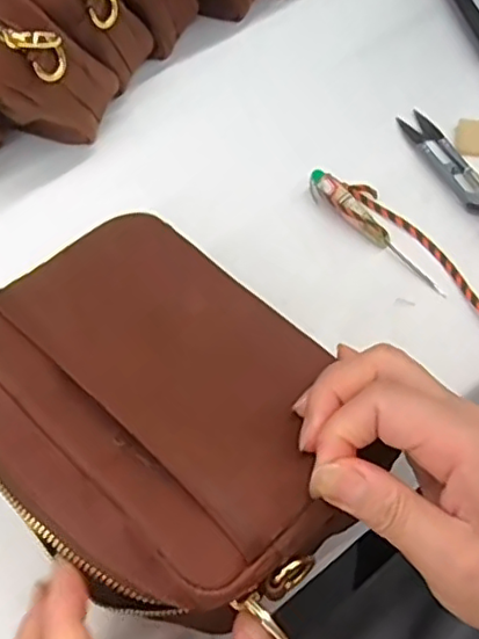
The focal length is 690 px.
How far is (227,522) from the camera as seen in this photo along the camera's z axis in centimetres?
24.4

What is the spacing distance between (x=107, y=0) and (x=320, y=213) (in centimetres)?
19.1

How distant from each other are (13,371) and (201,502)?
4.00 inches

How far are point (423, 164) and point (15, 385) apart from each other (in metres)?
0.294

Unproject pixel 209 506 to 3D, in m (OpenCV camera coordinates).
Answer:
(-0.010, 0.067, 0.245)

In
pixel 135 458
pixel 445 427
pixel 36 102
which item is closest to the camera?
pixel 445 427

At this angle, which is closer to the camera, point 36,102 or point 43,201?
point 36,102

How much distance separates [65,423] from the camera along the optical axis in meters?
0.276

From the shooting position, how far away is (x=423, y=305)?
1.257 feet

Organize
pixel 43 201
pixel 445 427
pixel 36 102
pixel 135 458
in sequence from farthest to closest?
pixel 43 201 → pixel 36 102 → pixel 135 458 → pixel 445 427

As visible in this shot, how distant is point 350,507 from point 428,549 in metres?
0.031

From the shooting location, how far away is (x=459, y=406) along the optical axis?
248mm

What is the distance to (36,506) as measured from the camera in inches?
10.19

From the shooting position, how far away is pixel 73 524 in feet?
0.828

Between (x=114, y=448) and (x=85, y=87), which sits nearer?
(x=114, y=448)

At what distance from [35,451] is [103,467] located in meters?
0.030

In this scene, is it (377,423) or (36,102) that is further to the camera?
(36,102)

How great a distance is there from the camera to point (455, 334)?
14.74 inches

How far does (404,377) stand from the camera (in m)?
0.257

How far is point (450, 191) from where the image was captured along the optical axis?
1.398 ft

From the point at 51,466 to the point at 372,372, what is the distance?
0.127m

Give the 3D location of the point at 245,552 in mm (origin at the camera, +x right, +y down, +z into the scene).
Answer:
(2, 83, 243)

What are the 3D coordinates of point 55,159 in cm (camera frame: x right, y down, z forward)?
(-12.6, -11.0, 49.5)
